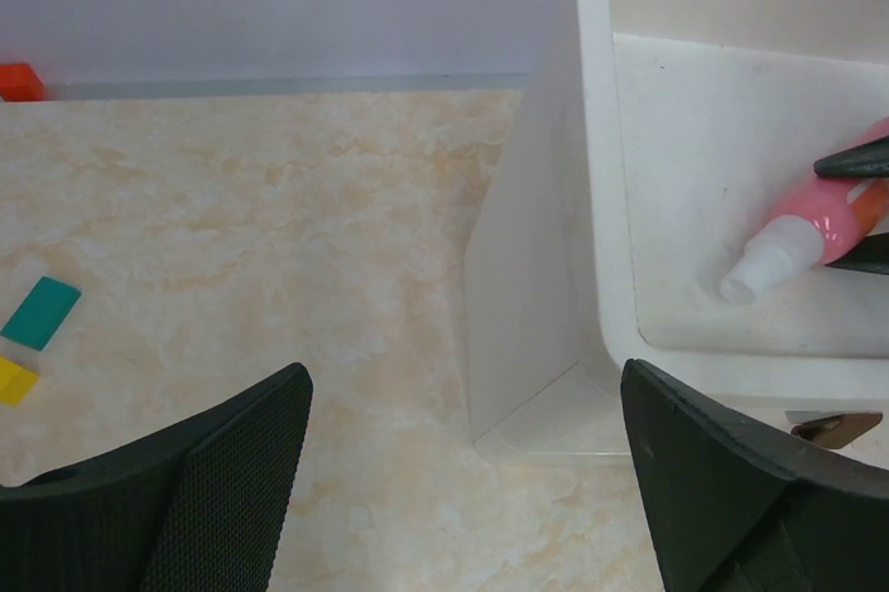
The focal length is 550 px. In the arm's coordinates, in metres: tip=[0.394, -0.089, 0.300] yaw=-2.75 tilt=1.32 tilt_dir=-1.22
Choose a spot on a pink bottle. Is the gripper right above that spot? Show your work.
Pink bottle: at (830, 211)
Going straight down, the gripper lands at: (405, 491)
Error right in the picture ≈ 0.141 m
Error up in the picture ≈ 0.074 m
Picture right, in the arm's axes = (cos(yaw), sin(yaw)) = (cos(-2.75), sin(-2.75)) = (-0.924, -0.382)
Picture up, in the arm's axes = (-sin(yaw), cos(yaw)) = (0.382, -0.924)
Move = error right × picture right + error up × picture up = 0.141 × (-0.924, -0.382) + 0.074 × (0.382, -0.924) = (-0.102, -0.122) m
Goal = tip + move = (0.394, -0.089) + (-0.102, -0.122) = (0.292, -0.211) m
Length of the move = √((-0.102)² + (-0.122)²) = 0.159 m
Lined up (within 0.02 m)? 0.159 ≥ 0.02, so no
